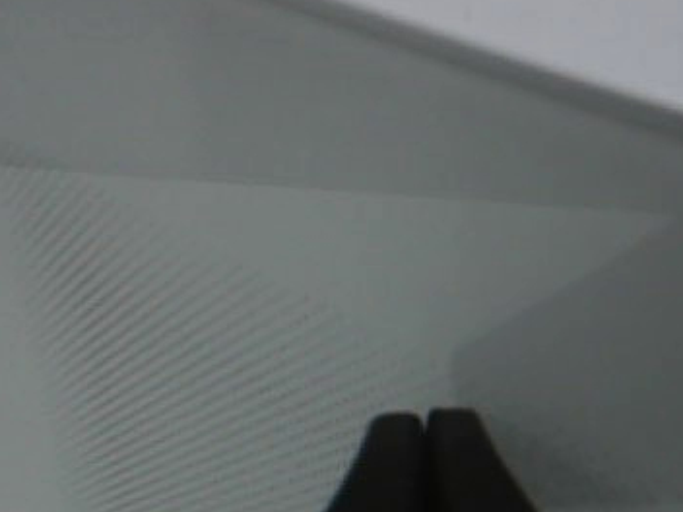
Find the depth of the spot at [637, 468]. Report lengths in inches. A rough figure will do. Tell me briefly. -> The camera is 4 inches from the spot at [637, 468].
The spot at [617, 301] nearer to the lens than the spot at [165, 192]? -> Yes.
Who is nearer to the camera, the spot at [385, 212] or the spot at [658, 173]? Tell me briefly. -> Closer: the spot at [658, 173]
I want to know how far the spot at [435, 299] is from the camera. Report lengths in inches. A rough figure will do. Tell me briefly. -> The spot at [435, 299] sits about 5 inches away.
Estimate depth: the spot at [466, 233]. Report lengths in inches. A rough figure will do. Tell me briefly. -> The camera is 4 inches from the spot at [466, 233].
